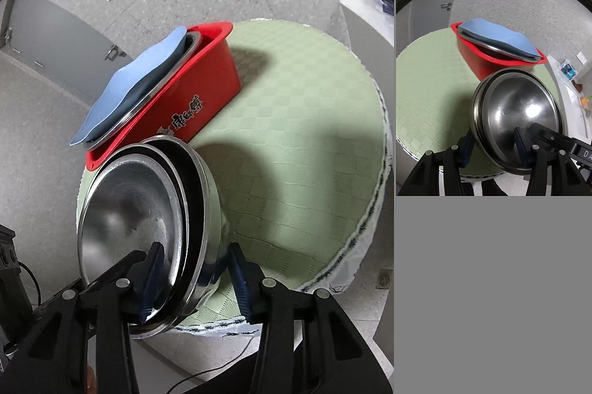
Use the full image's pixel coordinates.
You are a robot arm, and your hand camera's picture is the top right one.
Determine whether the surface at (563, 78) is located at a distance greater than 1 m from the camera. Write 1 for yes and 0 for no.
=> 0
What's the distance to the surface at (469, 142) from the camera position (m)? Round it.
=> It's 0.08 m away.
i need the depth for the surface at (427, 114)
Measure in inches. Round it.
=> Around 6 in.
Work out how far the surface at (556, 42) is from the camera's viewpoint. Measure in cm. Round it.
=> I'd estimate 66 cm.
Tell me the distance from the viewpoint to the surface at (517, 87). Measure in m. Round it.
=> The camera is 0.14 m from the surface at (517, 87).
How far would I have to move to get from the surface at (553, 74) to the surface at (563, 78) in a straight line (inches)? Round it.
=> I'd say 6 in.
